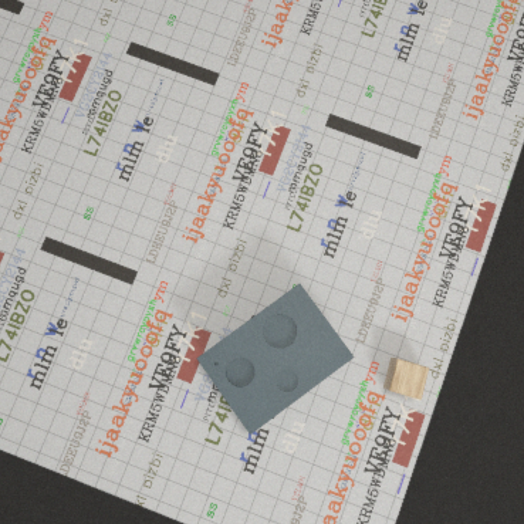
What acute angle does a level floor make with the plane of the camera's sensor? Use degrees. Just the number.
8
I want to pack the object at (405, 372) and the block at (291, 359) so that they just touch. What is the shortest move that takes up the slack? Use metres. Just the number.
0.06
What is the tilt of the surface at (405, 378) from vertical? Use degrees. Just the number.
90
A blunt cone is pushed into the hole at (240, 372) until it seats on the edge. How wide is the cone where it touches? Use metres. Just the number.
0.03
